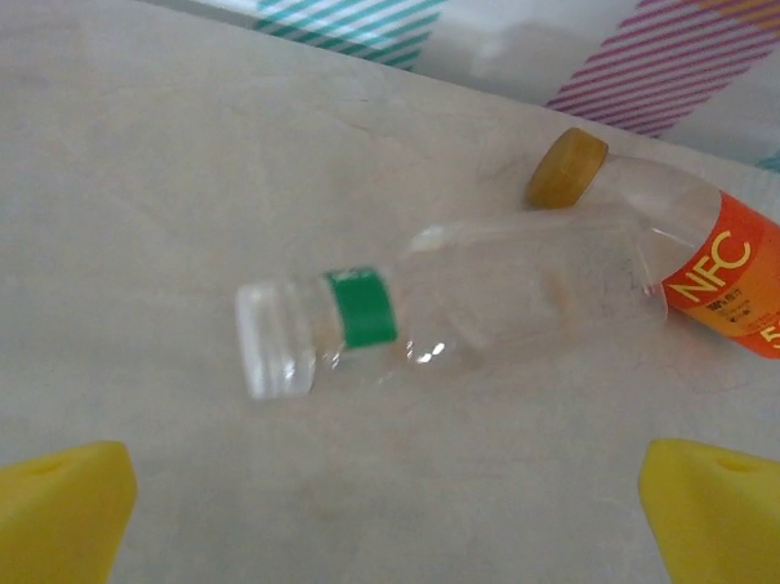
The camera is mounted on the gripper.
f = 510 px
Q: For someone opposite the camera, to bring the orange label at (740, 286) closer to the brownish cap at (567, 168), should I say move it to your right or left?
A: right
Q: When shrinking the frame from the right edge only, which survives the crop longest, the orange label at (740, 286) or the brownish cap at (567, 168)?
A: the brownish cap
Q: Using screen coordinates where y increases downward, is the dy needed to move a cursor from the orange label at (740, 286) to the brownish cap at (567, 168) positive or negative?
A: negative
